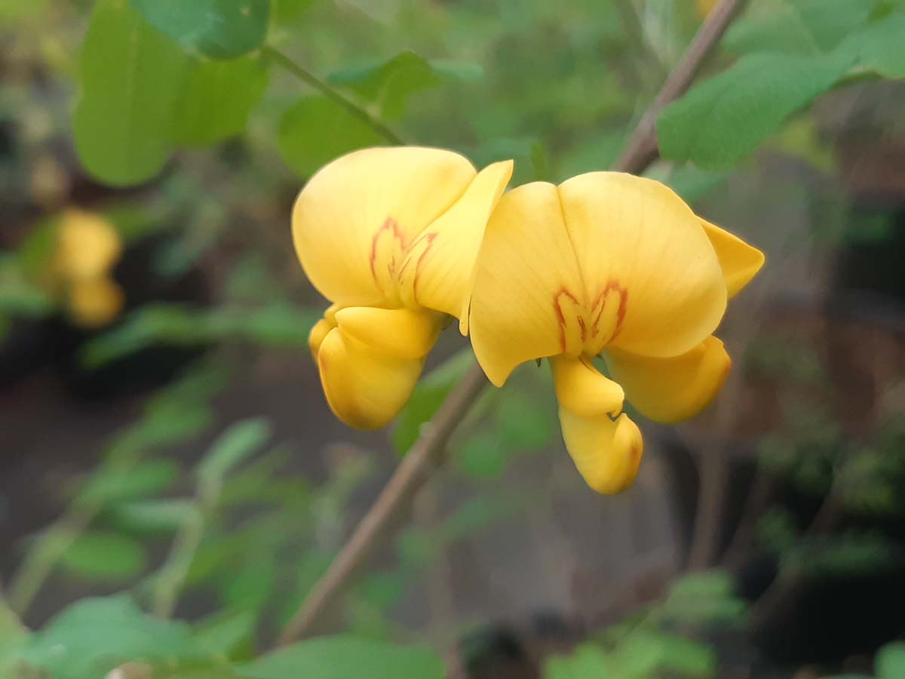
**Question:** Can you estimate how long the flower pair at column 516, row 291 is? (in inches)
**Answer:** ~1.3 inches

**Question:** Need depth of the green leaf at column 742, row 107 from the camera. (in inches)
**Answer:** ~2.9 inches

**Question:** Give your best guess for how wide the yellow flower at column 606, row 308 is. (in inches)
**Answer:** ~0.9 inches

**Question:** Could you work out the distance between the green stem at column 332, row 94 and the yellow flower at column 606, row 308? (in inches)
**Answer:** ~1.4 inches

